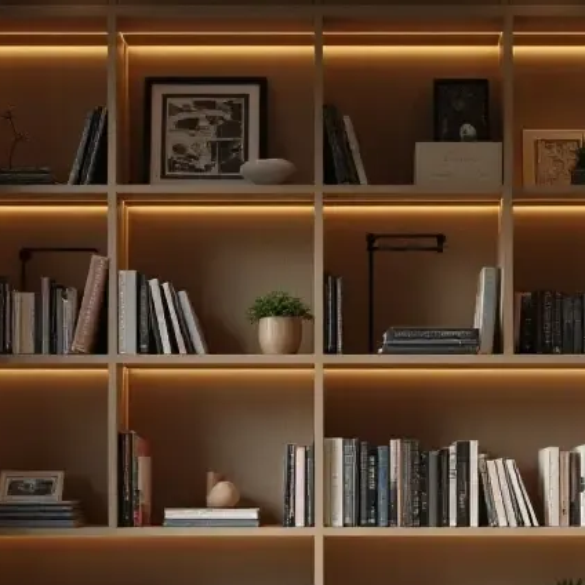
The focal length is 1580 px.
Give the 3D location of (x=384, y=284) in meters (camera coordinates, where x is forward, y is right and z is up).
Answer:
(5.40, 0.31, 0.02)

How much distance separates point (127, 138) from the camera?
539cm

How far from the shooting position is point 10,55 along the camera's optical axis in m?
5.51

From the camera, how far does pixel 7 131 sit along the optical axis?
216 inches

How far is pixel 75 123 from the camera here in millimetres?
5497

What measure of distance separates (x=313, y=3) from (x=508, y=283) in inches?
43.6

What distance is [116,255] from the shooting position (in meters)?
5.14

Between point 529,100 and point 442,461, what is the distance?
1312 mm

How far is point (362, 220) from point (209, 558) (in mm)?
1260

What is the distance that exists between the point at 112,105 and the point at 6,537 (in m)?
1.46

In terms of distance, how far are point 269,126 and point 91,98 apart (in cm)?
62

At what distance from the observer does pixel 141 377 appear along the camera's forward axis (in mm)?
5340

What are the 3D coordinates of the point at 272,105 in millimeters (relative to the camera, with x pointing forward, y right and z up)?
(5466, -67, 633)

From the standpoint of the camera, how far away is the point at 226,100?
5.37 m

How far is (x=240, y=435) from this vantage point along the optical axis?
5.34 m

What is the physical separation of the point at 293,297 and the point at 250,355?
0.24 m

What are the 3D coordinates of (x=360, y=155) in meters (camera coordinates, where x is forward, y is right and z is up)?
(5.28, 0.23, 0.45)

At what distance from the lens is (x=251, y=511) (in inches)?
196
